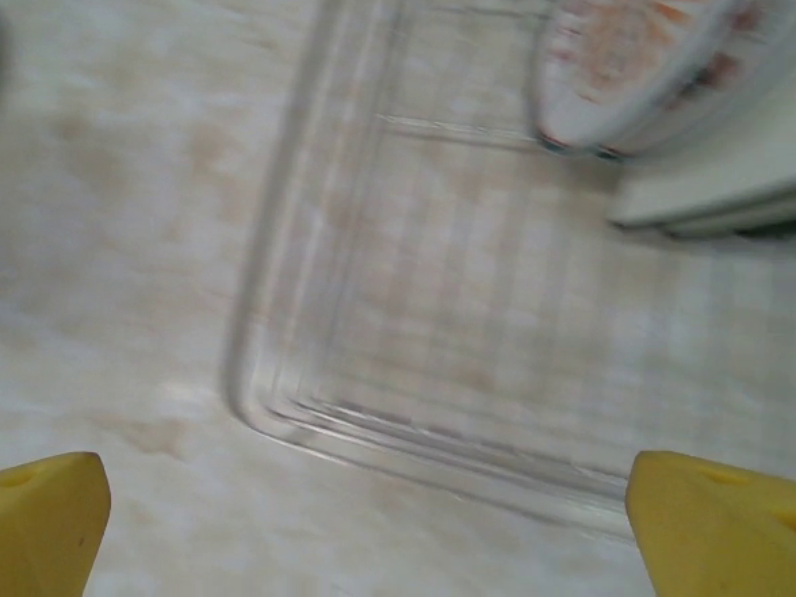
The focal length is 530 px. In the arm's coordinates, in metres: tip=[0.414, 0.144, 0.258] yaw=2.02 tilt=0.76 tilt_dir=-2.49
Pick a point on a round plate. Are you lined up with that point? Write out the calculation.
Round plate: pixel (642, 14)
Spot straight below the gripper: (443, 447)
Gap right in the image: about 0.121 m
Gap up in the image: about 0.219 m
Image right, in the arm's axes = (cos(yaw), sin(yaw)) = (cos(2.02), sin(2.02)) = (-0.434, 0.901)
Image up, in the arm's axes = (-sin(yaw), cos(yaw)) = (-0.901, -0.434)
Move = gap right * image right + gap up * image up = 0.121 * (-0.434, 0.901) + 0.219 * (-0.901, -0.434) = (-0.250, 0.014) m
Target = tip + move = (0.414, 0.144) + (-0.250, 0.014) = (0.164, 0.158) m
Length of the move = sqrt((-0.250)^2 + 0.014^2) = 0.250 m
Lined up (within 0.02 m)? 0.250 >= 0.02, so no
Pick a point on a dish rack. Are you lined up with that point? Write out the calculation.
Dish rack: pixel (450, 326)
Spot straight below the gripper: (443, 447)
Gap right in the image: about 0.009 m
Gap up in the image: about 0.073 m
Image right, in the arm's axes = (cos(yaw), sin(yaw)) = (cos(2.02), sin(2.02)) = (-0.434, 0.901)
Image up, in the arm's axes = (-sin(yaw), cos(yaw)) = (-0.901, -0.434)
Move = gap right * image right + gap up * image up = 0.009 * (-0.434, 0.901) + 0.073 * (-0.901, -0.434) = (-0.070, -0.024) m
Target = tip + move = (0.414, 0.144) + (-0.070, -0.024) = (0.344, 0.120) m
Length of the move = sqrt((-0.070)^2 + (-0.024)^2) = 0.074 m
Lined up (within 0.02 m)? 0.074 >= 0.02, so no
